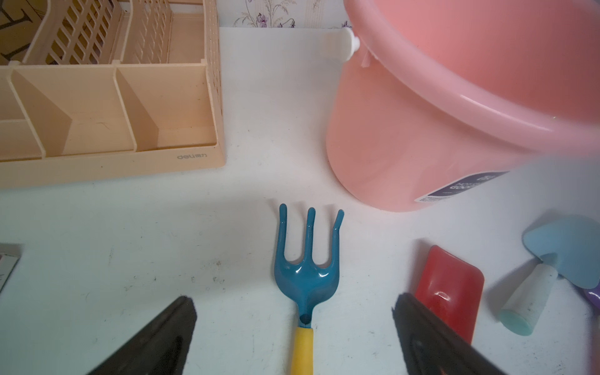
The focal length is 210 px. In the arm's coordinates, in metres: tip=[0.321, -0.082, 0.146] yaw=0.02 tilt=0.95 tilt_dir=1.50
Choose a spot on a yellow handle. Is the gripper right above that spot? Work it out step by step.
Yellow handle: pixel (302, 351)
Where the gripper would land: (280, 303)
Error right in the image ≈ 0.020 m
Error up in the image ≈ -0.036 m
Image right, in the arm's axes = (cos(yaw), sin(yaw)) = (cos(0.02), sin(0.02)) = (1.000, 0.020)
Image up, in the arm's axes = (-sin(yaw), cos(yaw)) = (-0.020, 1.000)
Move = error right · image right + error up · image up = 0.020 · (1.000, 0.020) + (-0.036) · (-0.020, 1.000) = (0.021, -0.036) m
Target = tip + move = (0.321, -0.082) + (0.021, -0.036) = (0.342, -0.118) m
Length of the move = √(0.021² + (-0.036)²) = 0.042 m
Lined up (within 0.02 m)? 0.042 ≥ 0.02, so no
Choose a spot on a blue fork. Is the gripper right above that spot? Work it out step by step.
Blue fork: pixel (306, 276)
Where the gripper would land: (280, 303)
Error right in the image ≈ 0.027 m
Error up in the image ≈ 0.022 m
Image right, in the arm's axes = (cos(yaw), sin(yaw)) = (cos(0.02), sin(0.02)) = (1.000, 0.020)
Image up, in the arm's axes = (-sin(yaw), cos(yaw)) = (-0.020, 1.000)
Move = error right · image right + error up · image up = 0.027 · (1.000, 0.020) + 0.022 · (-0.020, 1.000) = (0.027, 0.023) m
Target = tip + move = (0.321, -0.082) + (0.027, 0.023) = (0.348, -0.059) m
Length of the move = √(0.027² + 0.023²) = 0.035 m
Lined up (within 0.02 m)? 0.035 ≥ 0.02, so no
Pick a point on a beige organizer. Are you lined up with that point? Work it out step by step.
Beige organizer: pixel (181, 158)
Where the gripper would land: (280, 303)
Error right in the image ≈ -0.115 m
Error up in the image ≈ 0.135 m
Image right, in the arm's axes = (cos(yaw), sin(yaw)) = (cos(0.02), sin(0.02)) = (1.000, 0.020)
Image up, in the arm's axes = (-sin(yaw), cos(yaw)) = (-0.020, 1.000)
Move = error right · image right + error up · image up = -0.115 · (1.000, 0.020) + 0.135 · (-0.020, 1.000) = (-0.118, 0.133) m
Target = tip + move = (0.321, -0.082) + (-0.118, 0.133) = (0.203, 0.051) m
Length of the move = √((-0.118)² + 0.133²) = 0.178 m
Lined up (within 0.02 m)? 0.178 ≥ 0.02, so no
